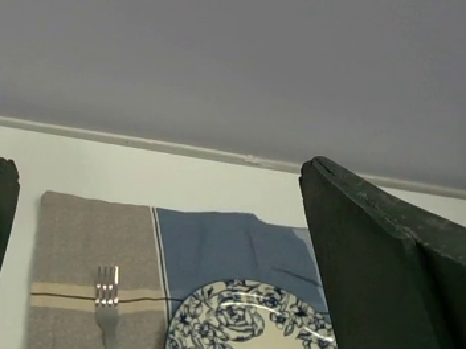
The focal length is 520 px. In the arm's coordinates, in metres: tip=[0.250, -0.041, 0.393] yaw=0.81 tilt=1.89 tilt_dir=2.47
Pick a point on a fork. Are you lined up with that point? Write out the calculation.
Fork: pixel (106, 299)
Where the gripper would land, going straight down: below the image
Error right in the image: about 0.029 m
Error up in the image: about 0.240 m
Image right, in the arm's axes = (cos(yaw), sin(yaw)) = (cos(0.81), sin(0.81)) = (0.689, 0.724)
Image up, in the arm's axes = (-sin(yaw), cos(yaw)) = (-0.724, 0.689)
Move = error right * image right + error up * image up = 0.029 * (0.689, 0.724) + 0.240 * (-0.724, 0.689) = (-0.154, 0.186) m
Goal = tip + move = (0.250, -0.041) + (-0.154, 0.186) = (0.096, 0.145) m
Distance to move = sqrt((-0.154)^2 + 0.186^2) = 0.241 m
Lined up (within 0.02 m)? 0.241 >= 0.02, so no
